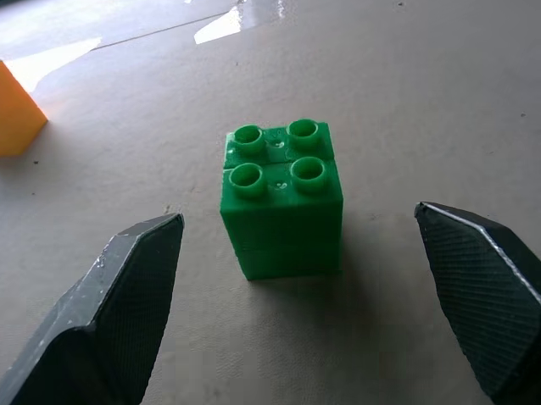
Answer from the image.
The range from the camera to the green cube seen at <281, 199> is 92 mm.
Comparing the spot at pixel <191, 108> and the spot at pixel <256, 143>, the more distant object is the spot at pixel <191, 108>.
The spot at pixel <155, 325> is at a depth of 76 mm.
